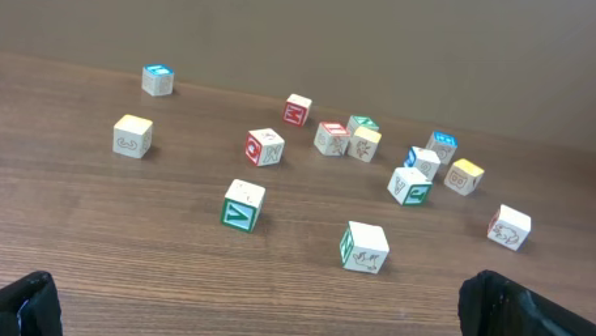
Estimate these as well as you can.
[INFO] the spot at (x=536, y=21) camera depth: 63.0 cm
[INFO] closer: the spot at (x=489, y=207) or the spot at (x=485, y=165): The spot at (x=489, y=207)
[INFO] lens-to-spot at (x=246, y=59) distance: 59.7 cm
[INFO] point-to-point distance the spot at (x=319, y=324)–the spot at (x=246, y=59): 40.1 cm
